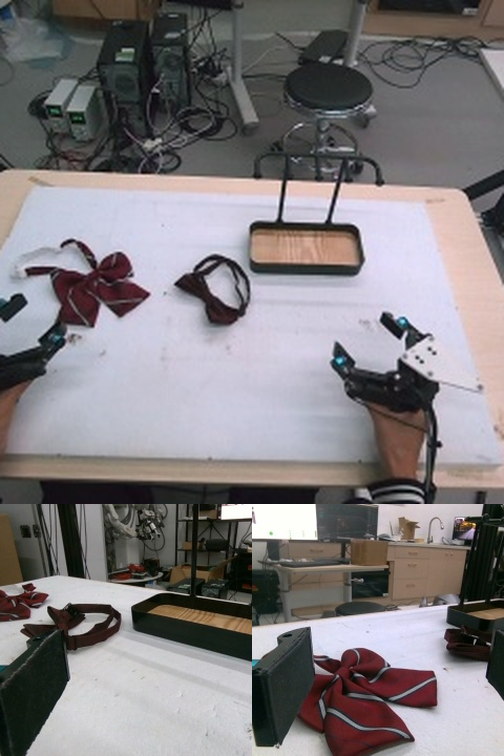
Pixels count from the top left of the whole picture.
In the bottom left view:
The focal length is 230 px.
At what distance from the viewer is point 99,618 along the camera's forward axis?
371 millimetres

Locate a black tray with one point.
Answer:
(218,624)

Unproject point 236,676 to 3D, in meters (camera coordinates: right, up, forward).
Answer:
(0.106, -0.045, 0.209)

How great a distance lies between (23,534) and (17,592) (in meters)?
1.93

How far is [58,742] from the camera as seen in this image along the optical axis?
16.1 cm

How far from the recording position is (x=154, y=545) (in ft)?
11.11

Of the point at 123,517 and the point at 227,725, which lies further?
the point at 123,517

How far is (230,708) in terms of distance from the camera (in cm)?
17.5

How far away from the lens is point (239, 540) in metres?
2.67

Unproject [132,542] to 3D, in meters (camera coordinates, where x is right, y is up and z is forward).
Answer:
(0.097, 1.168, 3.034)

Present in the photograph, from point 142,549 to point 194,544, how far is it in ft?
10.85

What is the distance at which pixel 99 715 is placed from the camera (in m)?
0.18

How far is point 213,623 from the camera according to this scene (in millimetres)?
302

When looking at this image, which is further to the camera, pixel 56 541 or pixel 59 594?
pixel 56 541

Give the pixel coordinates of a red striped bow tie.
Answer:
(2, 606)

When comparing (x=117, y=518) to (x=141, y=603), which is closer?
(x=141, y=603)

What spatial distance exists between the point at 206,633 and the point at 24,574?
2.44 meters

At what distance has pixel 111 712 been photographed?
183 millimetres

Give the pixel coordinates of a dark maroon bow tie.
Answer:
(73, 627)

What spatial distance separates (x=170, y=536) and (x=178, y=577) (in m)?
0.97
